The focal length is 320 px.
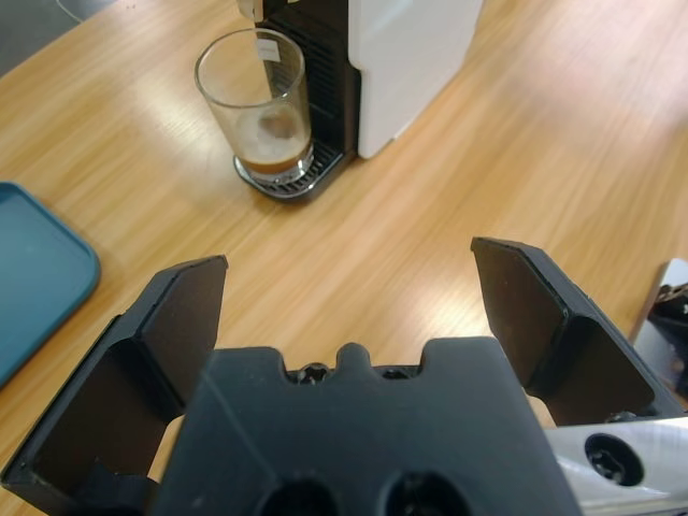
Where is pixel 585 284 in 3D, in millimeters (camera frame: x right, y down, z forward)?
(199, 5, 270)

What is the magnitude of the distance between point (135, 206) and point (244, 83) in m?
0.149

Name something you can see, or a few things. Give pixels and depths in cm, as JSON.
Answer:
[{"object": "coffee", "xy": [276, 163], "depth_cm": 24.8}]

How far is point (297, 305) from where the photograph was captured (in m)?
0.261

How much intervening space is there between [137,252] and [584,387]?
1.035 ft

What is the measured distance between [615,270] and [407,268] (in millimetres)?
181

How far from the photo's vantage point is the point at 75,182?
0.976 ft

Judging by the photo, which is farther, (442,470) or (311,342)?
(311,342)

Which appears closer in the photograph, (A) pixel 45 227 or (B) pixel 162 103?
(A) pixel 45 227

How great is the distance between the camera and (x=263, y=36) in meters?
0.214

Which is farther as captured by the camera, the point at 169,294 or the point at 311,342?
the point at 311,342

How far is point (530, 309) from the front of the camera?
8.8 centimetres

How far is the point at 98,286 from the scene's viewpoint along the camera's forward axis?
26.4cm

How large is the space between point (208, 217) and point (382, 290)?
6.64 inches

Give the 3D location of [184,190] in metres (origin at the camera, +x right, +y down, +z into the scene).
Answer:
(-0.154, -0.081, 0.296)

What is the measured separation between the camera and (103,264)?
27.0cm

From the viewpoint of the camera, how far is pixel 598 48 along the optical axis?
0.371m

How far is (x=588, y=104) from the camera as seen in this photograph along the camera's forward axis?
1.112ft
